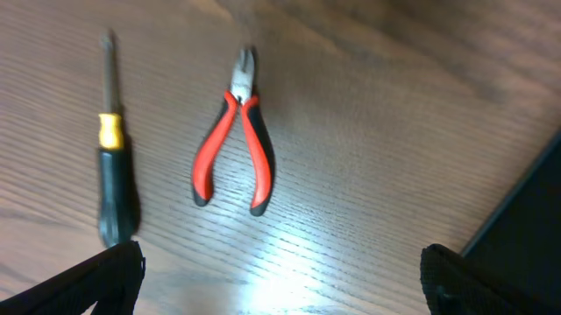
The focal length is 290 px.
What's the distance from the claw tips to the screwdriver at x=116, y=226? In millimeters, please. 155 mm
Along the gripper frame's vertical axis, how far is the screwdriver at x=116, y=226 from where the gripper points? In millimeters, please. down by 58 mm
